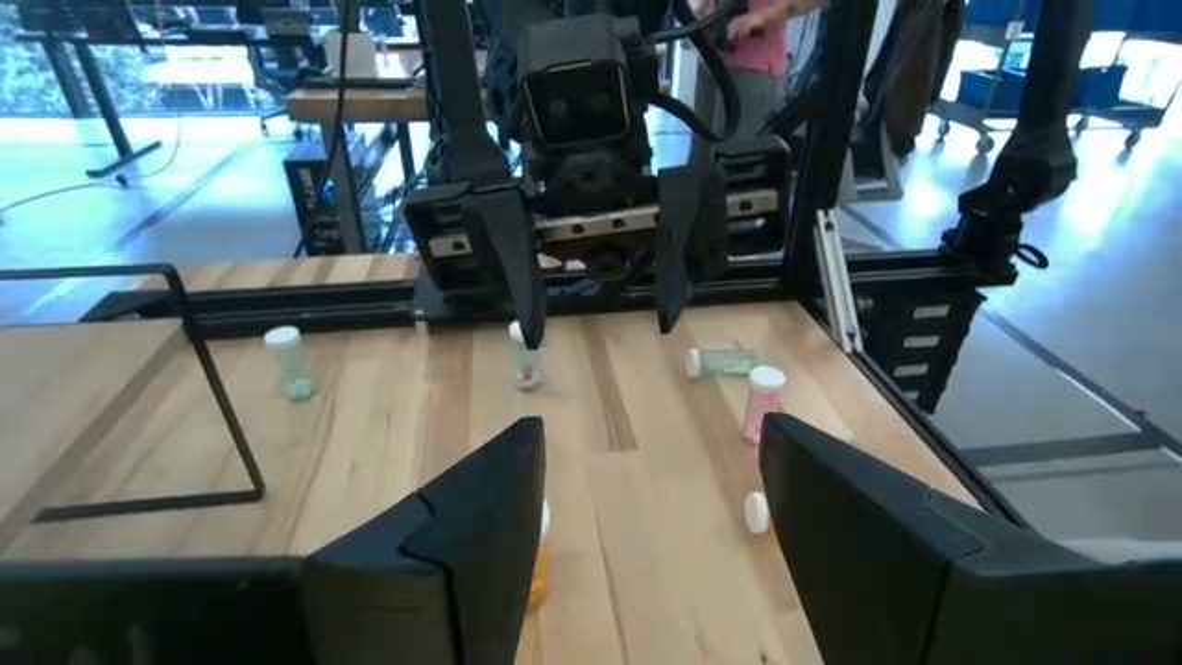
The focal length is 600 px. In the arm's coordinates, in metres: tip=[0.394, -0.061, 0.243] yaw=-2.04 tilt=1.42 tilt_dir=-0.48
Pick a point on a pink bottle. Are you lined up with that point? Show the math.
Pink bottle: at (765, 379)
Spot straight below the gripper: below the image
Error right in the image ≈ 0.120 m
Error up in the image ≈ 0.294 m
Image right, in the arm's axes = (cos(yaw), sin(yaw)) = (cos(-2.04), sin(-2.04)) = (-0.452, -0.892)
Image up, in the arm's axes = (-sin(yaw), cos(yaw)) = (0.892, -0.452)
Move = error right · image right + error up · image up = 0.120 · (-0.452, -0.892) + 0.294 · (0.892, -0.452) = (0.208, -0.240) m
New position = tip + move = (0.394, -0.061) + (0.208, -0.240) = (0.602, -0.301) m
Distance to move = √(0.208² + (-0.240)²) = 0.318 m
Lined up (within 0.02 m)? 0.318 ≥ 0.02, so no
